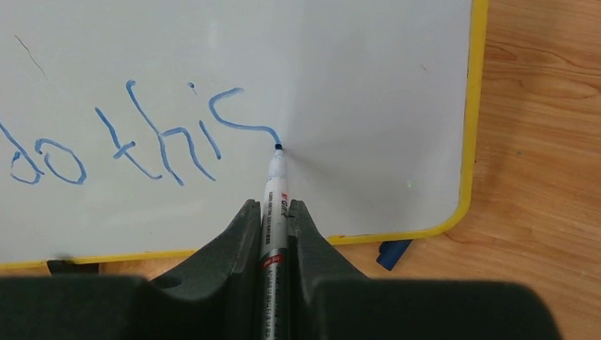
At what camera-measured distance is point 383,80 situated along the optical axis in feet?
0.530

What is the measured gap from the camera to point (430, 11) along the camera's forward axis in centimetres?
14.3

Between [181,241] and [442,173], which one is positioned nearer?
[442,173]

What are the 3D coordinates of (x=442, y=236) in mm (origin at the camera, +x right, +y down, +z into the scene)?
(88, 41, 243)

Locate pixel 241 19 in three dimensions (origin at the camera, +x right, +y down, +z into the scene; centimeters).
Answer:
(-2.3, -5.9, 15.1)

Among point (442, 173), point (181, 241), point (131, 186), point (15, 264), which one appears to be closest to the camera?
point (442, 173)

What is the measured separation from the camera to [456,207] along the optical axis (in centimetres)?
20.4

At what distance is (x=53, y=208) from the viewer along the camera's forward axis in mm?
231

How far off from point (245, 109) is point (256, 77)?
1.7cm

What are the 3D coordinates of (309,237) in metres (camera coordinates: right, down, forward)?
(0.002, 0.018, 0.105)

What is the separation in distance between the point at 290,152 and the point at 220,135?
0.114 feet

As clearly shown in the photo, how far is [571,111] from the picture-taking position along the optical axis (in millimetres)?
244

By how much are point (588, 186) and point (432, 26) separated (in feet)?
0.526

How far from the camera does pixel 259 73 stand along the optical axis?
16.4cm

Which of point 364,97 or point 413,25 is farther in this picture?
point 364,97

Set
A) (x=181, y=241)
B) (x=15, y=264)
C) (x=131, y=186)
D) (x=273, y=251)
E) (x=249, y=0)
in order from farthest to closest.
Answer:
(x=15, y=264) > (x=181, y=241) > (x=131, y=186) > (x=249, y=0) > (x=273, y=251)

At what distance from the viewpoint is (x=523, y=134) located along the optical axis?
0.811 ft

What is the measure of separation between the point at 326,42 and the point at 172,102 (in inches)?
2.98

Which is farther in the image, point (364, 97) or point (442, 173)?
point (442, 173)

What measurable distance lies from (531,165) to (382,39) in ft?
0.493

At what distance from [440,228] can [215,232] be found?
0.128m

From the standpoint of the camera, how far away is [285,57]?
0.159 m

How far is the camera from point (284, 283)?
3.88 inches
